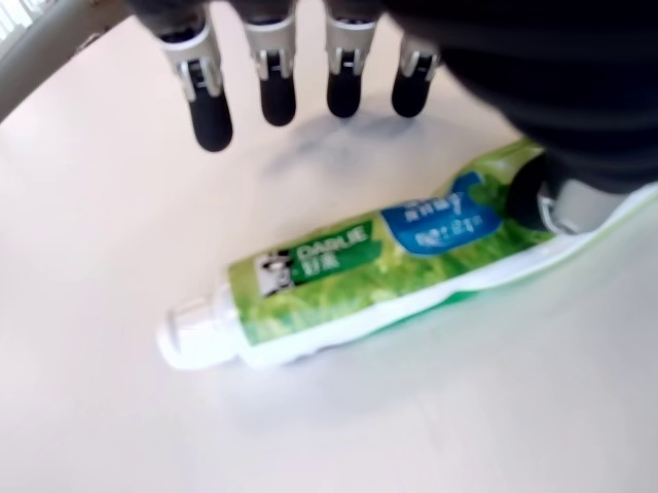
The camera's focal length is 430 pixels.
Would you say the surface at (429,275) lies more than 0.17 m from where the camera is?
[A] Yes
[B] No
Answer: B
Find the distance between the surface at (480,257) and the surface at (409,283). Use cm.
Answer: 2.2 cm
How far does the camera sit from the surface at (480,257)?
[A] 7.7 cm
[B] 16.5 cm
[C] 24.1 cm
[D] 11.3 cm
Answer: D
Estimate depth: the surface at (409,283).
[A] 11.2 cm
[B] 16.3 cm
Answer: A
